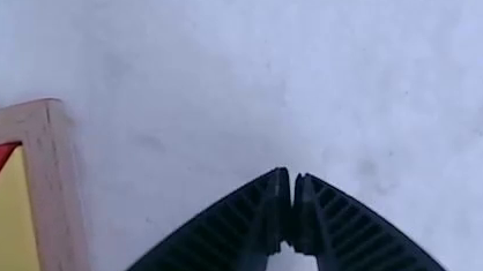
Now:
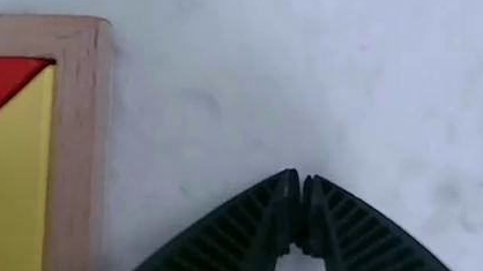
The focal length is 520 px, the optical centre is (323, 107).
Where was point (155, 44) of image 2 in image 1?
[99, 107]
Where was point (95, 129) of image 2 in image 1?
[63, 188]
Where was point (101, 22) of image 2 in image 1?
[50, 101]
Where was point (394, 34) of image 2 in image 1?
[290, 47]
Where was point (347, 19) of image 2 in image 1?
[249, 45]
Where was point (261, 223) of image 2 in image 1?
on the gripper
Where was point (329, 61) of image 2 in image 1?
[243, 84]
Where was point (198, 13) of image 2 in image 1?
[127, 73]
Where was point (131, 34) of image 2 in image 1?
[78, 104]
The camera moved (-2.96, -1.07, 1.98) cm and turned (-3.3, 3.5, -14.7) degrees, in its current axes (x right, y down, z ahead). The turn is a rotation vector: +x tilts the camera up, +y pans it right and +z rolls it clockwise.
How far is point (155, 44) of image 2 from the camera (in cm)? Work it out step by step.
Match in image 1: (99, 107)
Lens distortion: small
Corrected for the turn = (99, 107) rotated by (3.3, -3.5, 14.7) degrees = (71, 14)
Disparity in x = 71 − 155 = -84 px
Pixels from centre = 71 − 323 = -252 px
Depth = (focal length × move right − pixels from centre × move ahead) / disparity = (520 × (-2.96) − (-252) × 1.98) / (-84) = (-1539.2 − (-498.96)) / (-84) = -1040.24 / (-84) = 12.4 cm
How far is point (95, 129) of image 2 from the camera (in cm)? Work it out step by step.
Match in image 1: (63, 188)
Lens distortion: small
Corrected for the turn = (63, 188) rotated by (3.3, -3.5, 14.7) degrees = (15, 85)
Disparity in x = 15 − 95 = -80 px
Pixels from centre = 15 − 323 = -308 px
Depth = (focal length × move right − pixels from centre × move ahead) / disparity = (520 × (-2.96) − (-308) × 1.98) / (-80) = (-1539.2 − (-609.84)) / (-80) = -929.36 / (-80) = 11.6 cm
